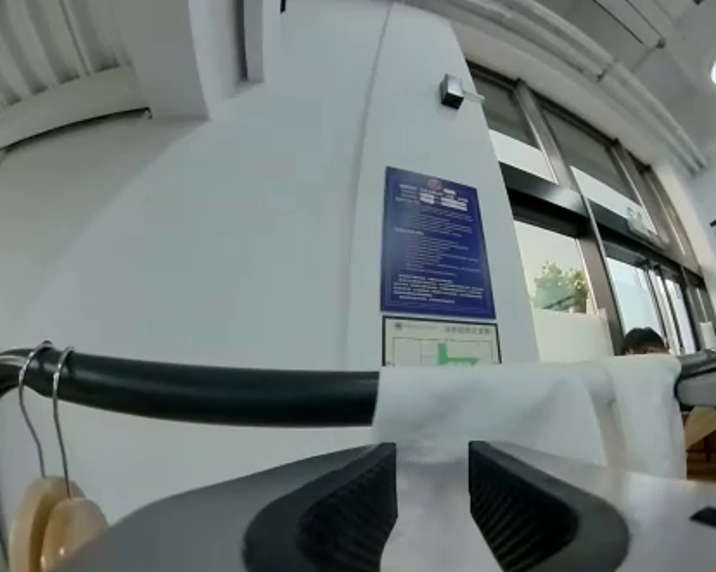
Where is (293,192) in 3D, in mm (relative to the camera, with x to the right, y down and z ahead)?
(-173, -242, 692)

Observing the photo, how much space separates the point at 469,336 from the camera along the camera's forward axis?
56.2 centimetres

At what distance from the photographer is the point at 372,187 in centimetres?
71.5

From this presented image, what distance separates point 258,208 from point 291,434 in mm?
523

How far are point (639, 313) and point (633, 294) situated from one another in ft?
0.49

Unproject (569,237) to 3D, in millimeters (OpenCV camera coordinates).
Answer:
(1296, -352, 1287)

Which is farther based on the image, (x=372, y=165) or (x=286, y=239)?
(x=372, y=165)

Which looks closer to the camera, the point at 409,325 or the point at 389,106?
the point at 409,325

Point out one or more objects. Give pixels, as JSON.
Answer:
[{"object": "rail", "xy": [208, 389]}]

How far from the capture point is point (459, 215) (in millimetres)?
712

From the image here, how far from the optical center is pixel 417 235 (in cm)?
66.1

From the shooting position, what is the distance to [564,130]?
6.917 ft

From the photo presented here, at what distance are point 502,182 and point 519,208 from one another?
578mm

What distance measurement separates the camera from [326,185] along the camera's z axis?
2.329 ft

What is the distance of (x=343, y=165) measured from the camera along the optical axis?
2.458 feet

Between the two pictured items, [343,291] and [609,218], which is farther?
[609,218]

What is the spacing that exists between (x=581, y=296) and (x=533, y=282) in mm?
388

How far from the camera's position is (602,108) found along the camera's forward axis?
1951mm
